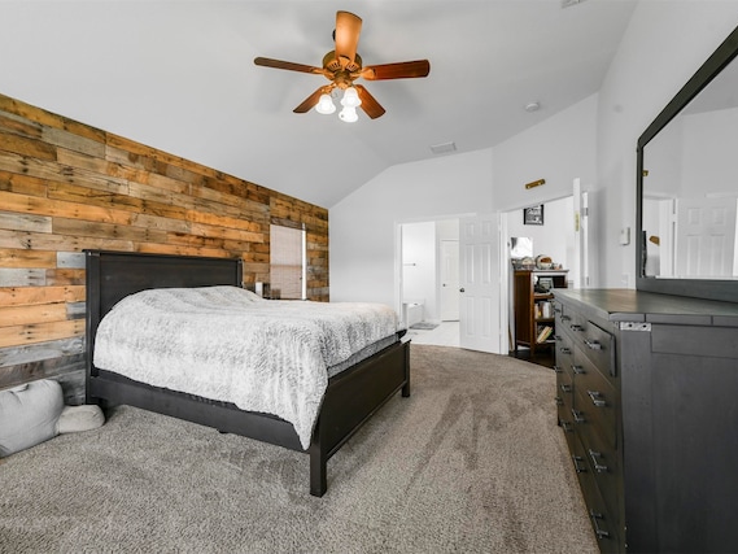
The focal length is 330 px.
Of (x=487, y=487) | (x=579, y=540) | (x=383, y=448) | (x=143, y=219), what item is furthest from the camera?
(x=143, y=219)

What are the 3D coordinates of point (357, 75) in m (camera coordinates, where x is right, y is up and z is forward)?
(-0.09, 1.40, 2.29)

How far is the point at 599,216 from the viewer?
135 inches

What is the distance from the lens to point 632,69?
8.71ft

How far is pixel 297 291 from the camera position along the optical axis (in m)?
5.27

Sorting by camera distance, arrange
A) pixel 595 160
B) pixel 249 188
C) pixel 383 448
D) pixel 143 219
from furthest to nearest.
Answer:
pixel 249 188
pixel 595 160
pixel 143 219
pixel 383 448

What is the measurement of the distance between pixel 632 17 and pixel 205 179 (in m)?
4.05

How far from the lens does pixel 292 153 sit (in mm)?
4142

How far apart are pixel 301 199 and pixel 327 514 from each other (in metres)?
4.55

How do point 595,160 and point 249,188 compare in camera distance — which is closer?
point 595,160

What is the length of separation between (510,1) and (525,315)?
3.69 meters

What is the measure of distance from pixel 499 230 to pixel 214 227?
12.4 ft

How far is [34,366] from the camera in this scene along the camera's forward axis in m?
2.26

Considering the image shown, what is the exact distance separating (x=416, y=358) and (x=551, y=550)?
3019 millimetres

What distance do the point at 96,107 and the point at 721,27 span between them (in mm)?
3875

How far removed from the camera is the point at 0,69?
200 cm

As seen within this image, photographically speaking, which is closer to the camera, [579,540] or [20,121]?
[579,540]

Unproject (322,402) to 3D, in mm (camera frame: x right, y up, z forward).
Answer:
(-245, -643, 1669)

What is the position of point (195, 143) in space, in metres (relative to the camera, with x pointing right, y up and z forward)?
(-1.79, 1.37, 3.27)

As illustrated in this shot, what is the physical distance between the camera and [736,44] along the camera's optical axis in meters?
1.37

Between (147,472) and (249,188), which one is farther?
(249,188)

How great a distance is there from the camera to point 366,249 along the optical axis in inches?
232

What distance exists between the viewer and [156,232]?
3127 millimetres
